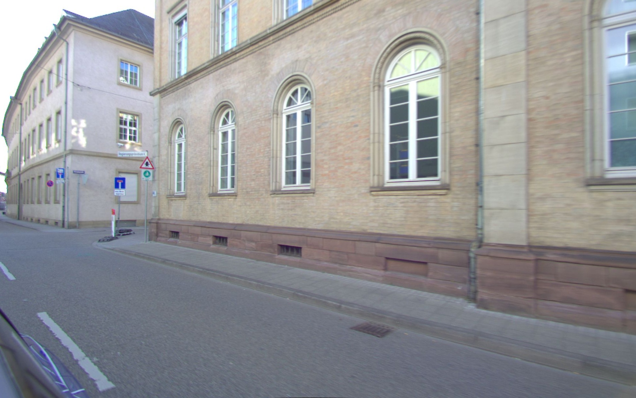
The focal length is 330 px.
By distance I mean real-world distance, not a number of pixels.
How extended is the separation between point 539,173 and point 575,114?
84 cm

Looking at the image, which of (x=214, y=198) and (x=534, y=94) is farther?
(x=214, y=198)

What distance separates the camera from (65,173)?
21.0m

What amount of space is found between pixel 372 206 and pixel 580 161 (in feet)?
10.8

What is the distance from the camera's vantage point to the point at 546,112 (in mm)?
4490

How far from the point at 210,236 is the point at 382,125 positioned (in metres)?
6.50

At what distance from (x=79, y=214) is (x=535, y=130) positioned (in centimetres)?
2515

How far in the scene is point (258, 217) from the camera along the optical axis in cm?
891

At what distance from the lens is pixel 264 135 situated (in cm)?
882

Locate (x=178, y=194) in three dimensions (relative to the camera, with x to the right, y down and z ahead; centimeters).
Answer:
(-487, -11, 1195)

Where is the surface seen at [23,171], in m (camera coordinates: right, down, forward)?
(-29.10, -2.58, 33.24)

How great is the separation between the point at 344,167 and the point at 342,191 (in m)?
0.50

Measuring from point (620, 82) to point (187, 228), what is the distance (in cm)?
1124

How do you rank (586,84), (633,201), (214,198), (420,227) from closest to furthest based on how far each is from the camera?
(633,201)
(586,84)
(420,227)
(214,198)

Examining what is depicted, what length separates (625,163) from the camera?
4138 millimetres

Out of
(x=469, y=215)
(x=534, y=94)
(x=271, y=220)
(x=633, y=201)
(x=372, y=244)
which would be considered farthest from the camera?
(x=271, y=220)

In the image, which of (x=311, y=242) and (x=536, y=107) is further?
(x=311, y=242)

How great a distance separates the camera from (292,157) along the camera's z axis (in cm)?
909

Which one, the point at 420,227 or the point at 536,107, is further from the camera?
the point at 420,227

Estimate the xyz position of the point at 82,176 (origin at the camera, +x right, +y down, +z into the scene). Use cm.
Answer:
(-1485, -136, 2128)

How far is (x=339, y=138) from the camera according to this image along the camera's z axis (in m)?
7.14

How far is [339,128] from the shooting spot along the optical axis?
23.6 feet

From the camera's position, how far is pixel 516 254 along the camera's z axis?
4.48 m
